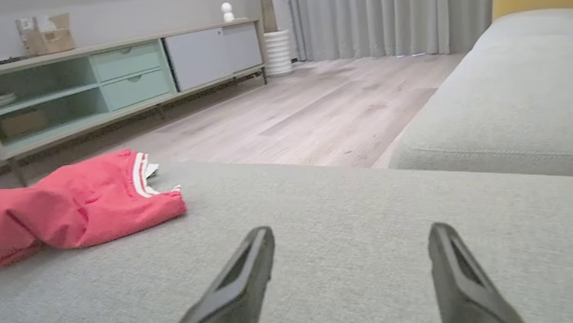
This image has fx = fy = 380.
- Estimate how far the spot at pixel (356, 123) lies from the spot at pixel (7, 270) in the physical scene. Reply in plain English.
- A straight line from the spot at pixel (7, 270) to the spot at pixel (356, 123) would be 66.3 inches long.
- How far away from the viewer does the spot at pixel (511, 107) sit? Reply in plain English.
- The scene depth at the spot at pixel (511, 107) is 24.2 inches.
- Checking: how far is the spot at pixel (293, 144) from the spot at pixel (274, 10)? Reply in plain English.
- The real-world distance between the spot at pixel (293, 144) and the spot at pixel (274, 10) is approximately 83.8 inches.
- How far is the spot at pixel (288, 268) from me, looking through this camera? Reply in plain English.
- The z-distance from the camera to the spot at pixel (288, 268) is 11.5 inches.
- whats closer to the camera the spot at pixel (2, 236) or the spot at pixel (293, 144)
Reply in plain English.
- Depth-wise, of the spot at pixel (2, 236) and the spot at pixel (293, 144), the nearer is the spot at pixel (2, 236).
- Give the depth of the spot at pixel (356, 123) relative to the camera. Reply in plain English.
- The camera is separated from the spot at pixel (356, 123) by 76.0 inches.
